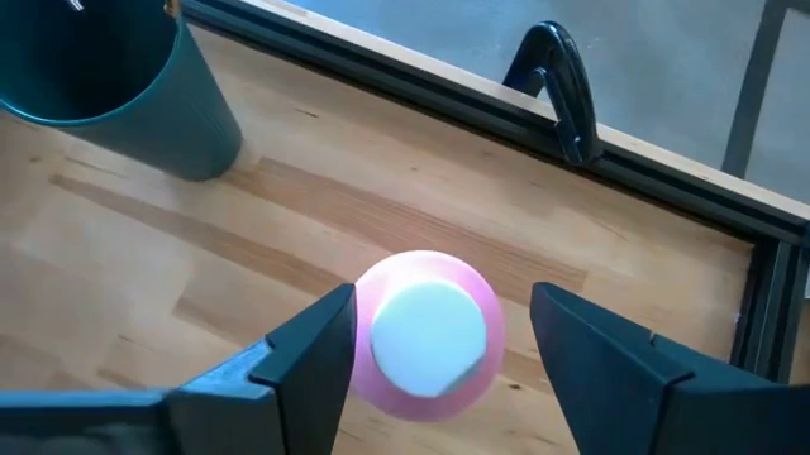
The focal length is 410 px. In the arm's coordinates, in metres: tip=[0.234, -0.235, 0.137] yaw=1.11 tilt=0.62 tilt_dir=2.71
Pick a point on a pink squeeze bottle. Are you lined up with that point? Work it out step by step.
Pink squeeze bottle: at (424, 331)
Going straight down, the gripper lands at: (452, 296)
Gap right in the picture ≈ -0.008 m
Gap up in the picture ≈ -0.009 m
Picture right, in the arm's axes = (cos(yaw), sin(yaw)) = (cos(1.11), sin(1.11)) = (0.445, 0.896)
Picture up, in the arm's axes = (-sin(yaw), cos(yaw)) = (-0.896, 0.445)
Move = gap right × picture right + gap up × picture up = -0.008 × (0.445, 0.896) + (-0.009) × (-0.896, 0.445) = (0.005, -0.011) m
New position = tip + move = (0.234, -0.235) + (0.005, -0.011) = (0.239, -0.246) m
Distance to move = √(0.005² + (-0.011)²) = 0.012 m
Lined up (within 0.02 m)? 0.012 < 0.02, so yes
